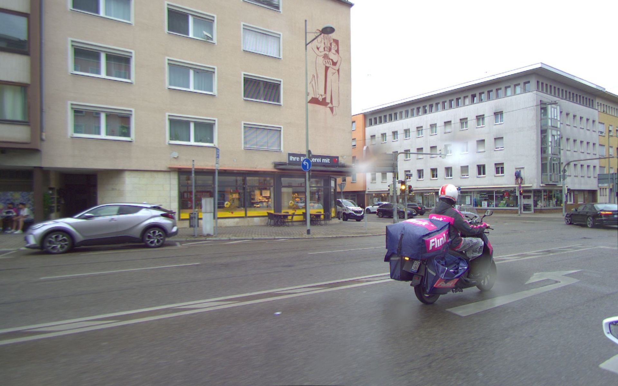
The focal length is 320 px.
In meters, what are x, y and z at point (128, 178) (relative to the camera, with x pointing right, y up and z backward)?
(-9.08, 0.81, -15.72)

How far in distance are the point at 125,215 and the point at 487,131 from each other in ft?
131

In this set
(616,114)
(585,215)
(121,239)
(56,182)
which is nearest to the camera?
(121,239)

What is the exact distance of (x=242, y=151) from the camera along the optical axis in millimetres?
18502

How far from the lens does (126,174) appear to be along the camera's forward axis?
15.7m

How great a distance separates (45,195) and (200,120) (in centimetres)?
785

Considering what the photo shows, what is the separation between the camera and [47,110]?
46.2 ft

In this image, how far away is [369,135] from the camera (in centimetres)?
5139

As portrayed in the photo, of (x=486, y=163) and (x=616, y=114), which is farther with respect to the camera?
(x=616, y=114)

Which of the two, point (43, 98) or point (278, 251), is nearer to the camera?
point (278, 251)

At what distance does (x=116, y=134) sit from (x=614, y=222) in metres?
26.5

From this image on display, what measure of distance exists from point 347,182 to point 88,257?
47.3 metres

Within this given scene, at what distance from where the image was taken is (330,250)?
31.4 ft

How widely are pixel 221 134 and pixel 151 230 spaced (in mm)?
8221

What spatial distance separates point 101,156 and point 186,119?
4.40 m

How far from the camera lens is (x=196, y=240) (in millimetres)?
12594

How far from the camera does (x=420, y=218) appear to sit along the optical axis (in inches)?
169

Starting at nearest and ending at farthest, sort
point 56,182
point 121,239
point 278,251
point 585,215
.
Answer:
point 278,251 < point 121,239 < point 56,182 < point 585,215

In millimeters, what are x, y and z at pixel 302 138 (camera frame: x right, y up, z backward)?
(-595, 3559, -20551)

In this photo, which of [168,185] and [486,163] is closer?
[168,185]

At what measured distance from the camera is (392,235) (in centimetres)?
390

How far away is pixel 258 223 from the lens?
742 inches

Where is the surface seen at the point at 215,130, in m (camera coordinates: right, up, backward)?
(-5.38, 3.51, -17.75)
